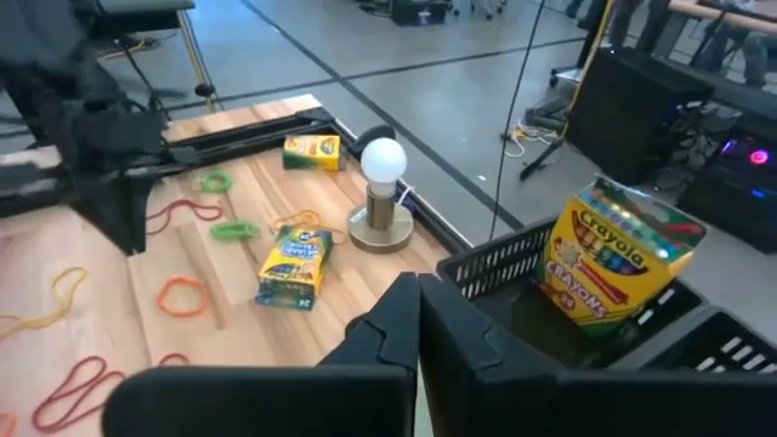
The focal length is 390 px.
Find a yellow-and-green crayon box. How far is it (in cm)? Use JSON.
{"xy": [624, 240], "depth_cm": 24.4}
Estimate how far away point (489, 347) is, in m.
0.065
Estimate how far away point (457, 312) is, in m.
0.079
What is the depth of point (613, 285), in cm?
26.2
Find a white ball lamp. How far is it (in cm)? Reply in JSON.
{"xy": [379, 219], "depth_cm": 55.3}
